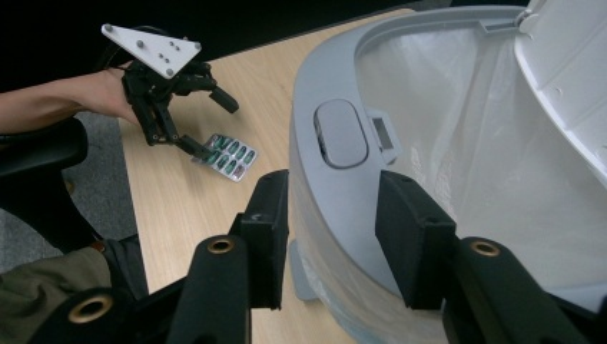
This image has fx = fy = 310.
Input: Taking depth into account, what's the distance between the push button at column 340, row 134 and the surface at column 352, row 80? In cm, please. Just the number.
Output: 3.6
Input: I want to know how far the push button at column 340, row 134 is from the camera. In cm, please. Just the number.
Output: 14.7
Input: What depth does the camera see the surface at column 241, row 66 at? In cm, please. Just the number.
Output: 54.5
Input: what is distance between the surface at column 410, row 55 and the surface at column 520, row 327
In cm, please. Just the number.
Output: 20.6
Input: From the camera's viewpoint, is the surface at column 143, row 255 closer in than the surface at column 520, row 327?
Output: no
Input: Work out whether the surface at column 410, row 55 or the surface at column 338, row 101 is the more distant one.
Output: surface at column 410, row 55
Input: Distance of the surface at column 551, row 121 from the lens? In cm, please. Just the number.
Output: 18.8
